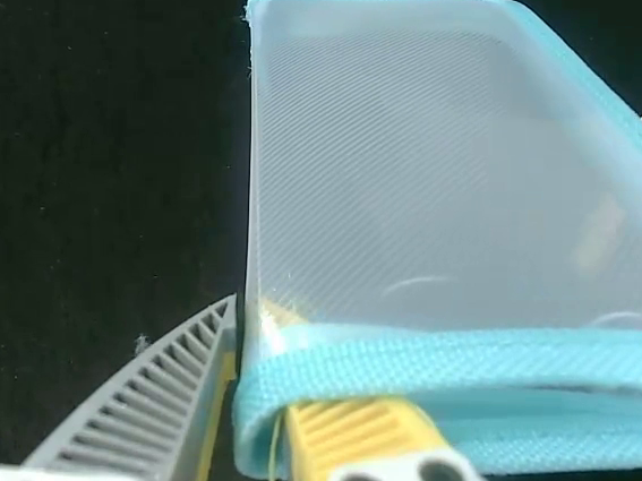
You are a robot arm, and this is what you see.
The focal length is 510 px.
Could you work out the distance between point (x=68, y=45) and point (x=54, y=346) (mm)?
~148 millimeters.

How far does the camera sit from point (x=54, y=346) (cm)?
~23.3 centimeters.

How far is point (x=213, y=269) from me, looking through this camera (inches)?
~9.5 inches.

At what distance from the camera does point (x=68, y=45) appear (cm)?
~25.3 centimeters.

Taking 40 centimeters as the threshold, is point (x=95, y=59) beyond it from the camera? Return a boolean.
False

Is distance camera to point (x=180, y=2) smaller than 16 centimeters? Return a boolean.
False

